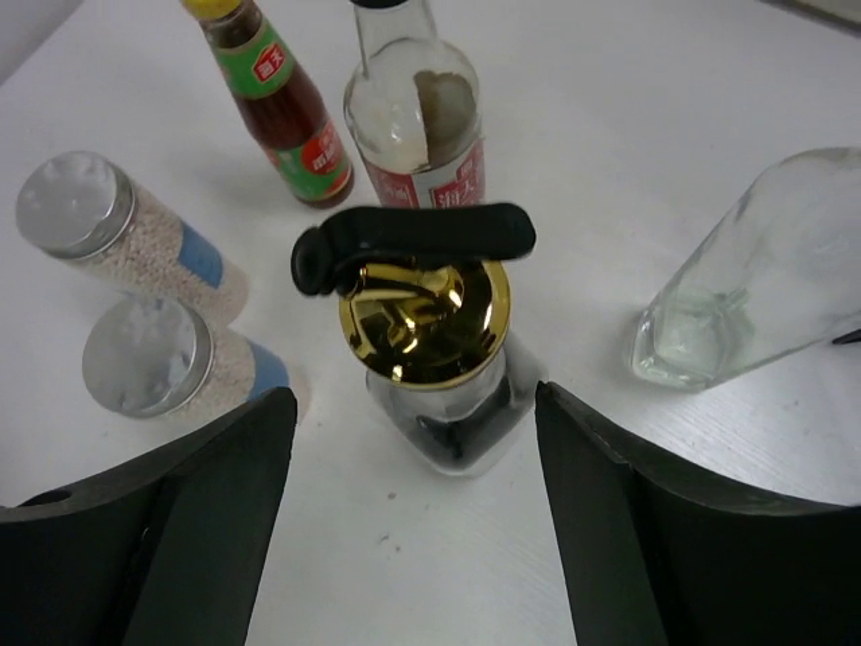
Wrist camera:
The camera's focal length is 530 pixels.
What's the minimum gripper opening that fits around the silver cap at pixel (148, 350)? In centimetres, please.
5.9 cm.
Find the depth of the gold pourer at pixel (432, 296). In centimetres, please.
9.6 cm.
